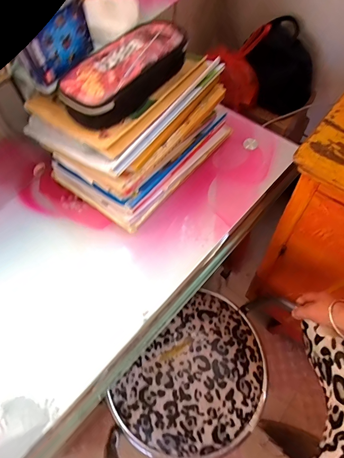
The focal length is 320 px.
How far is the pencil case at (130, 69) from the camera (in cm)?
50.0
